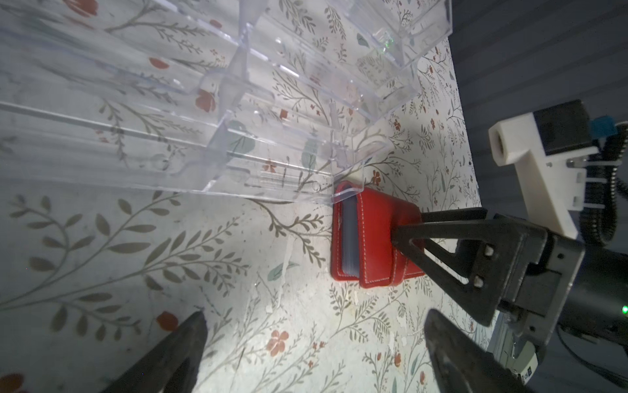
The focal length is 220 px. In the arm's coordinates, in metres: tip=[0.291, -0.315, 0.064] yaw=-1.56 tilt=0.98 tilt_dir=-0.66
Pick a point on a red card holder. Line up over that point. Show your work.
Red card holder: at (384, 212)
Where the gripper would land: (259, 303)
Gap right in the image ≈ 0.087 m
Gap up in the image ≈ 0.056 m
Image right, in the arm's axes = (cos(yaw), sin(yaw)) = (cos(-1.56), sin(-1.56)) = (0.011, -1.000)
Image up, in the arm's axes = (-sin(yaw), cos(yaw)) = (1.000, 0.011)
Move = gap right × image right + gap up × image up = 0.087 × (0.011, -1.000) + 0.056 × (1.000, 0.011) = (0.057, -0.086) m
Goal = tip + move = (0.291, -0.315) + (0.057, -0.086) = (0.348, -0.401) m
Length of the move = √(0.057² + (-0.086)²) = 0.103 m
Lined up already (within 0.02 m)? 0.103 ≥ 0.02, so no
